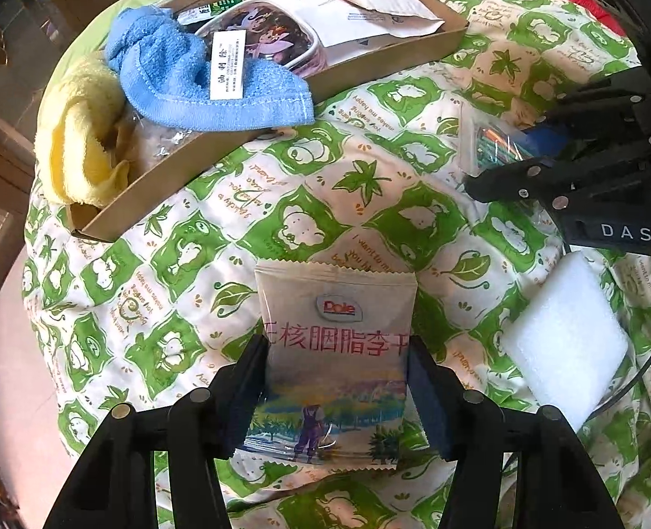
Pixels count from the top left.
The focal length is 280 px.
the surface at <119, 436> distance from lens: 4.9 centimeters.
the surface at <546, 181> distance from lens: 8.3 centimeters.
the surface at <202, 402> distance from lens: 6.6 centimeters.
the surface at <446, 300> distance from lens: 12.2 centimeters.
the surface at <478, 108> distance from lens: 14.0 centimeters.
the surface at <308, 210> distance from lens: 13.8 centimeters.
